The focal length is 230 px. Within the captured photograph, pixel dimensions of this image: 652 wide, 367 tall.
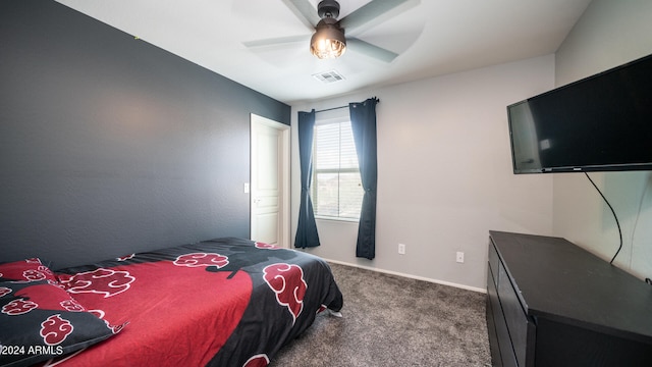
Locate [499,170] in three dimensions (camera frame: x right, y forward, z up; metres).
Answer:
(1.83, 2.38, 0.13)

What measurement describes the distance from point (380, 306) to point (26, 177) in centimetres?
287

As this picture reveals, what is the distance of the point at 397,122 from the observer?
2.92 metres

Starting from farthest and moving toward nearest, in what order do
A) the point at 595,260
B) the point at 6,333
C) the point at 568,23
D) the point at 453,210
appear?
the point at 453,210 > the point at 568,23 > the point at 595,260 > the point at 6,333

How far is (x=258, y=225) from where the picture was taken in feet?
10.9

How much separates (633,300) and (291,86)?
124 inches

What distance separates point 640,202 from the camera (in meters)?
1.09

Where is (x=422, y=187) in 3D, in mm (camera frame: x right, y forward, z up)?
(1186, 2781, -44)

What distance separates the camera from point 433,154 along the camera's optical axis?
8.89 ft

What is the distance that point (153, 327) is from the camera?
100 centimetres

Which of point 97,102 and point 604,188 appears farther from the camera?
point 97,102

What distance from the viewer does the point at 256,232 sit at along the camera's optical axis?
3.28 m

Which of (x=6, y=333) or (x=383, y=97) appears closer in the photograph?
(x=6, y=333)

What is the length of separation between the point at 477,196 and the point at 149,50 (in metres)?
3.59

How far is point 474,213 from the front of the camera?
8.21ft

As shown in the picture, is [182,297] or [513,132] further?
[513,132]

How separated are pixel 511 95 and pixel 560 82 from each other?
13.9 inches

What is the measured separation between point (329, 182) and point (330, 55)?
2.07 meters

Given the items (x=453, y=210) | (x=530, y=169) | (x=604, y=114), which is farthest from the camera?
(x=453, y=210)

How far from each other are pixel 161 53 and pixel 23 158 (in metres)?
1.34

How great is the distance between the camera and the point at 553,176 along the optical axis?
2186 mm

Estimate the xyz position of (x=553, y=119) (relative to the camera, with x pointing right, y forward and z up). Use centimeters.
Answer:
(123, 122, 34)

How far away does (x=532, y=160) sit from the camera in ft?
4.73
